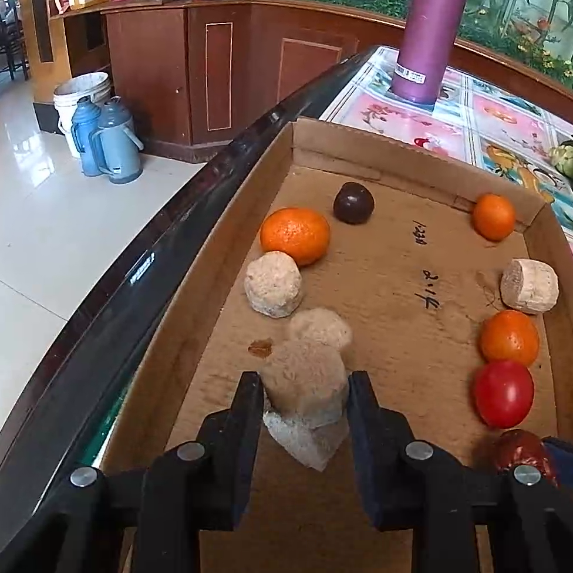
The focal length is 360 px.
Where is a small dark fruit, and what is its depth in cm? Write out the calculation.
Pixel: (354, 203)
Endpoints: (345, 222), (363, 186)
Apparent size = √((363 - 345)² + (222 - 186)²) = 40 px
Actual size ≈ 2.5 cm
Distance from the camera = focal length · actual size / apparent size = 360 · 2.5 / 40 = 22.5 cm
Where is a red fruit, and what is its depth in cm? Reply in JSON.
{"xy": [504, 388], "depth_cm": 13.5}
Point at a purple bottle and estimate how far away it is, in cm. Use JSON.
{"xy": [422, 44], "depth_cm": 33.4}
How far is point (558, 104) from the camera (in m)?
0.922
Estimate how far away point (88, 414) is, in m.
0.134
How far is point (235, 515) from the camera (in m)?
0.065
